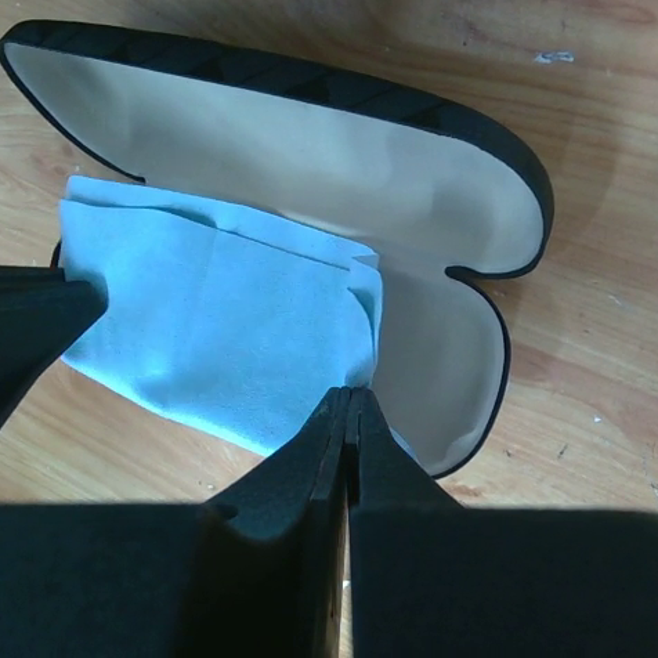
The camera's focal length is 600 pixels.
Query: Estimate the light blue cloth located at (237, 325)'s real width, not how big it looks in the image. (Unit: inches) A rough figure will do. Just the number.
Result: 3
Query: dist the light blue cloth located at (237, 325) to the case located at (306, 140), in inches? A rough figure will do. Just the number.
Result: 2
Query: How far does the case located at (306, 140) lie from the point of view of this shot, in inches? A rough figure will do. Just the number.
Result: 6
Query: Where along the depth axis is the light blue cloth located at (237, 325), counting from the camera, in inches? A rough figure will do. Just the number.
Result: 7
